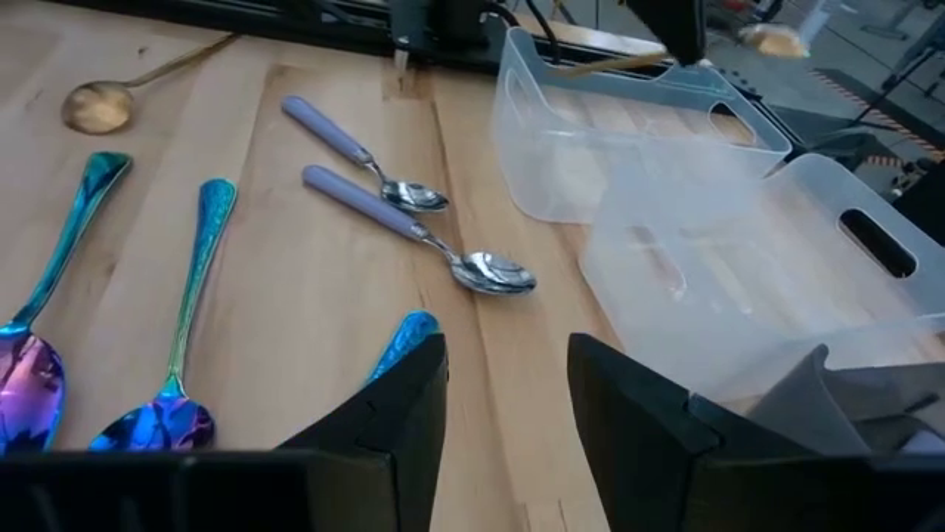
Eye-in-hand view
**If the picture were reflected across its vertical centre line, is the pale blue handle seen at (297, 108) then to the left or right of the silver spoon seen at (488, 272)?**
Right

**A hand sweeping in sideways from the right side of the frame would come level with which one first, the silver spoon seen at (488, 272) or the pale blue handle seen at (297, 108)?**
The silver spoon

